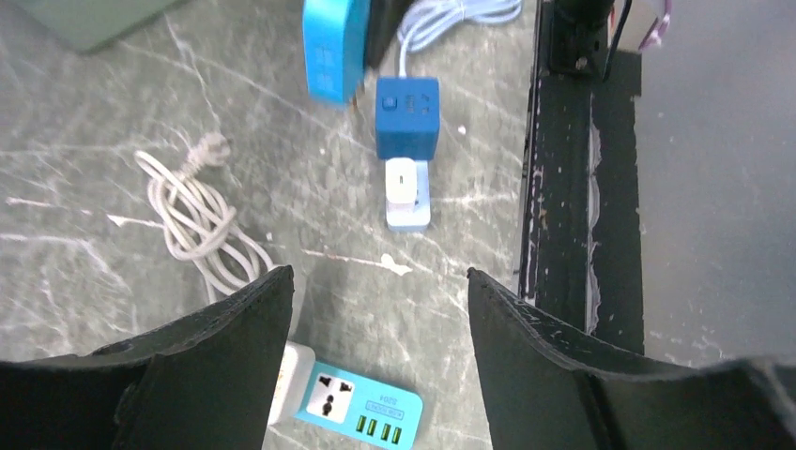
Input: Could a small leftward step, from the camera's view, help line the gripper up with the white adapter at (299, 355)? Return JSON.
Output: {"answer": "yes"}
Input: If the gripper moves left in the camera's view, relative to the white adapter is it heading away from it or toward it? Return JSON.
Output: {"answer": "toward it"}
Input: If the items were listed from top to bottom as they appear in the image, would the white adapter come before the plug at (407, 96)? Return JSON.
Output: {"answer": "no"}
